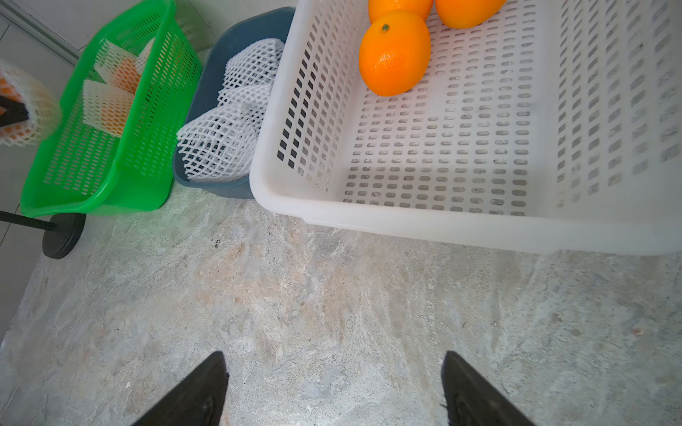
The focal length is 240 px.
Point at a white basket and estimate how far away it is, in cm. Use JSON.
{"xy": [534, 130], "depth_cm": 22.2}
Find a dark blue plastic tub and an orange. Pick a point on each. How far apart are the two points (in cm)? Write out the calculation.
Dark blue plastic tub: at (268, 25), depth ≈ 34.4 cm
Orange: at (394, 56), depth ≈ 24.3 cm
Difference across the image ≈ 18.8 cm
Depth difference = 34.4 - 24.3 = 10.1 cm
Total distance = √(difference across the image² + depth difference²) = √(18.8² + 10.1²) = 21.3 cm
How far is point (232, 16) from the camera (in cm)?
47.1
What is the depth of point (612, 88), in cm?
16.0
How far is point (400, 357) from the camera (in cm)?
22.0
